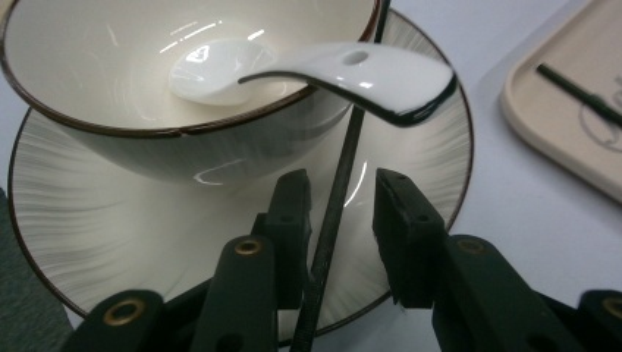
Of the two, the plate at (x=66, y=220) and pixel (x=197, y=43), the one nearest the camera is the plate at (x=66, y=220).
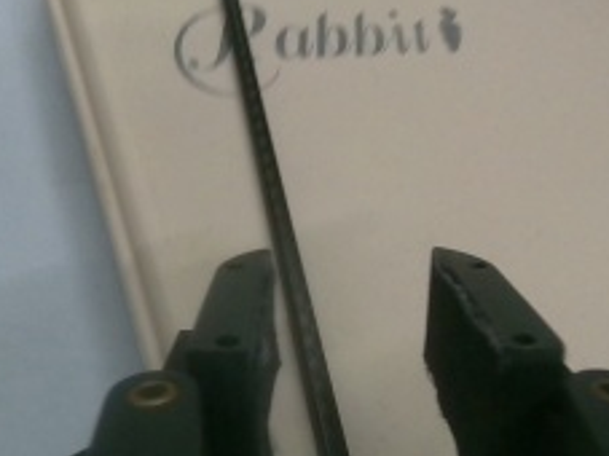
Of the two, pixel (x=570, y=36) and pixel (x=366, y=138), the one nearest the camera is pixel (x=366, y=138).
